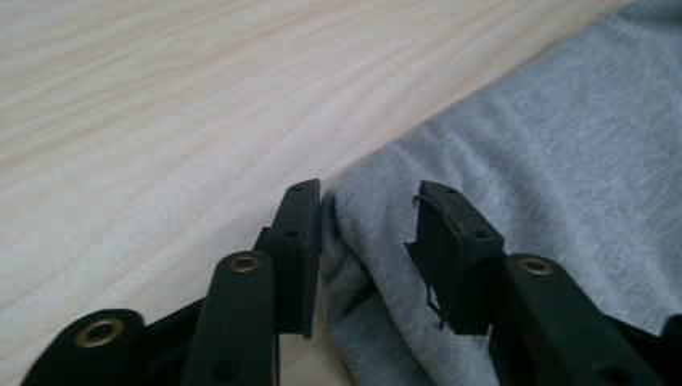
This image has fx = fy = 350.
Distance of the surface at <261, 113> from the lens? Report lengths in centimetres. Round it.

It's 15 centimetres away.

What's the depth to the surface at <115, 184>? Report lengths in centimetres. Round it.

Looks like 13 centimetres.

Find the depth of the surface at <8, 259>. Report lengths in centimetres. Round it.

The surface at <8, 259> sits about 12 centimetres away.

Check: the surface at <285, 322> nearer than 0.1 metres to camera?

Yes.

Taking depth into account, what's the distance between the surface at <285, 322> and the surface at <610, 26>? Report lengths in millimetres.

Around 248 millimetres, point to point.

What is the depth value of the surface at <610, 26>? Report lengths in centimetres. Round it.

About 20 centimetres.

